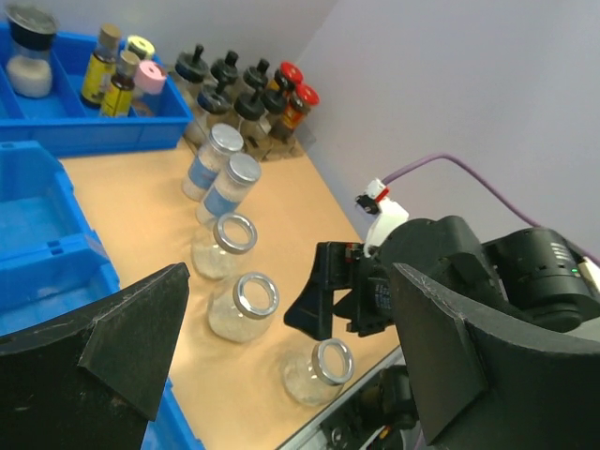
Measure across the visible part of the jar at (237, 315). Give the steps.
True span ~ 11.2 cm
Opposite edges: (227, 339), (256, 272)
Span in pixels = sqrt((256 - 227)**2 + (339 - 272)**2) = 73 px
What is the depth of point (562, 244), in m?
0.300
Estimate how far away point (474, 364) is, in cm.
7.9
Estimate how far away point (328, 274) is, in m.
0.360
